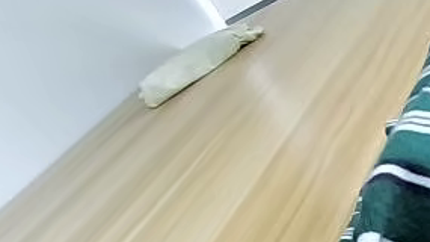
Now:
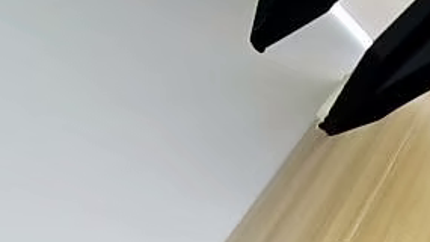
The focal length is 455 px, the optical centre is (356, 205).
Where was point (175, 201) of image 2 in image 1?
out of view
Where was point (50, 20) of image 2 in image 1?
out of view
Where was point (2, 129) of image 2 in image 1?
out of view
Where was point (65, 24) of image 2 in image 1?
out of view
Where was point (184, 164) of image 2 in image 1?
out of view
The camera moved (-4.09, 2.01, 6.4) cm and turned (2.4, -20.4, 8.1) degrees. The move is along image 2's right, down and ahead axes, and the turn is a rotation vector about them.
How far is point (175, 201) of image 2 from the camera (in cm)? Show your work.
Match in image 1: out of view, so can't triangulate
Depth ≈ 70.3 cm
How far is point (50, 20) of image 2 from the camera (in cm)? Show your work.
Match in image 1: out of view, so can't triangulate
Depth ≈ 64.1 cm
